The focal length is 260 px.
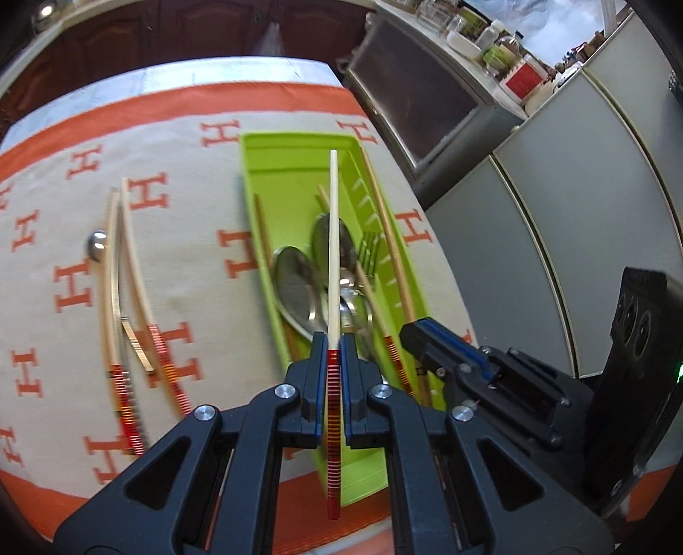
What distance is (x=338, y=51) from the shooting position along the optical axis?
0.773 metres

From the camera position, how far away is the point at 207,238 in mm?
204

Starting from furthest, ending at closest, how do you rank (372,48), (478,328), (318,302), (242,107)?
(372,48), (478,328), (242,107), (318,302)

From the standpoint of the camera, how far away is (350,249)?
21.8cm

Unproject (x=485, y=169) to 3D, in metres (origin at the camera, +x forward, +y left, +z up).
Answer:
(0.517, -0.358, 0.234)

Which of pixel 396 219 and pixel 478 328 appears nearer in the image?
pixel 396 219

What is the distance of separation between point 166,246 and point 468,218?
634mm

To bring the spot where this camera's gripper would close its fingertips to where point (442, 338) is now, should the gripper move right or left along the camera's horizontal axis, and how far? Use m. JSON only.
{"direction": "right", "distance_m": 0.062}

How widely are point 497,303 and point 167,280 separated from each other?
2.120 feet

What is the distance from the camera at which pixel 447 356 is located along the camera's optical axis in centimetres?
12.8

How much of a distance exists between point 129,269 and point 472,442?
0.791 feet

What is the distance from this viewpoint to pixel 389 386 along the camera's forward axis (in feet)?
0.263

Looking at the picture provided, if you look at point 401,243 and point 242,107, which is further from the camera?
point 242,107

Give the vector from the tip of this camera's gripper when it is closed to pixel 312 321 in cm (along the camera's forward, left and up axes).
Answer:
(6.6, 1.7, -0.6)

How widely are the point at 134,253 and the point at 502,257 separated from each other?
25.81 inches

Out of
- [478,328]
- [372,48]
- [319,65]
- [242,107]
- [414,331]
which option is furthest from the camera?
[372,48]

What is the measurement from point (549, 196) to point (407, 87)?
0.507 meters

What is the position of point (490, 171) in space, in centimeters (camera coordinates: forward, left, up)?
(50.5, -36.4, 22.5)

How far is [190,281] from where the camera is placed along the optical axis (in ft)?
0.615

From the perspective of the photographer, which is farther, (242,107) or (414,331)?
(242,107)

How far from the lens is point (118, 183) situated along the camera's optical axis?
7.34 inches

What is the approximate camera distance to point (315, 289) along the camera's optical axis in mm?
204

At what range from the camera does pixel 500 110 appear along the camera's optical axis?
42.2cm

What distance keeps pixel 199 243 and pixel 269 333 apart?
0.312 ft

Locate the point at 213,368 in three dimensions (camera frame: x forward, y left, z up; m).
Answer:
(0.171, 0.090, -0.075)

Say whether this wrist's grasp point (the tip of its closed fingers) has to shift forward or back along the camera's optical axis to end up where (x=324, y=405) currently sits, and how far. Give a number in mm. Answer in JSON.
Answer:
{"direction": "back", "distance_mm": 53}

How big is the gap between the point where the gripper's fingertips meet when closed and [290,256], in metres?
0.081
